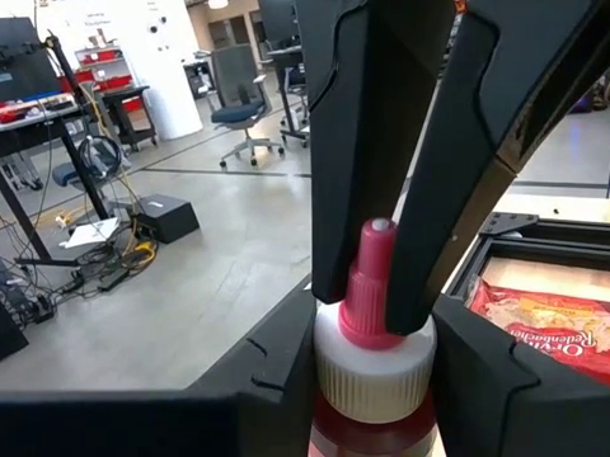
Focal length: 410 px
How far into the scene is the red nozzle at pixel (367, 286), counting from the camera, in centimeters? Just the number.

7.4

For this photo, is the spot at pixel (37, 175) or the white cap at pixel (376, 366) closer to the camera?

white cap at pixel (376, 366)

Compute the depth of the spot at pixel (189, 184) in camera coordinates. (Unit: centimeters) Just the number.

405.2

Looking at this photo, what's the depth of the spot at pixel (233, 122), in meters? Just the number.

3.839

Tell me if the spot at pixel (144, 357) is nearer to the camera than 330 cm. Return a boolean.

true

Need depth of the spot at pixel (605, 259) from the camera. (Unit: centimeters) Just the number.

41.5

